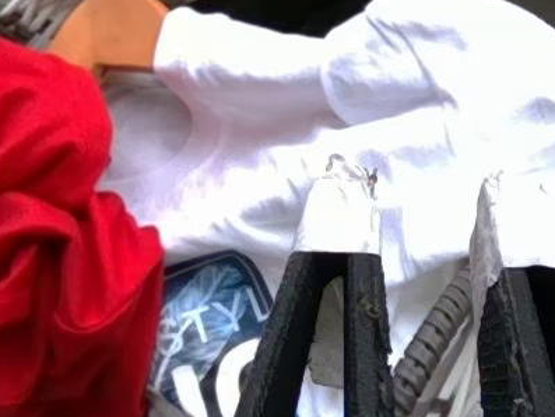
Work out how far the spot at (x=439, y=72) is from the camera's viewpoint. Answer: 34.1 centimetres
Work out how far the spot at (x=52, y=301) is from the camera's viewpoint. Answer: 39.6 centimetres
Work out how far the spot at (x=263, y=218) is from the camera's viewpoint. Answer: 38.9 centimetres
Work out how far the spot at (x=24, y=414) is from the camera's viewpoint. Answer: 43.6 centimetres
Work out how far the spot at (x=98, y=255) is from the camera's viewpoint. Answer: 39.8 centimetres
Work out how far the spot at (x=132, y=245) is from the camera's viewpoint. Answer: 40.6 centimetres
